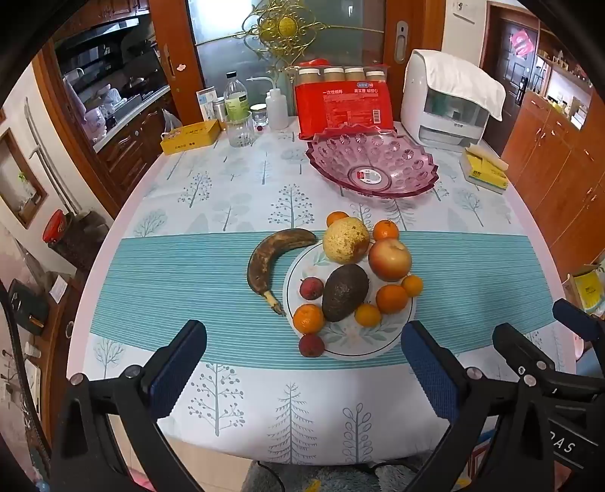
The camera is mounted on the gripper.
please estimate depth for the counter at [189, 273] 37.0 cm
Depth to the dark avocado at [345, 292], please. 29.3 cm
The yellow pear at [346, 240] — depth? 31.7 cm
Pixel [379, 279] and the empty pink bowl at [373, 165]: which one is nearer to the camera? pixel [379, 279]
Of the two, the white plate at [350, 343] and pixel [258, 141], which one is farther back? pixel [258, 141]
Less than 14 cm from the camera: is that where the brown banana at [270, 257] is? no
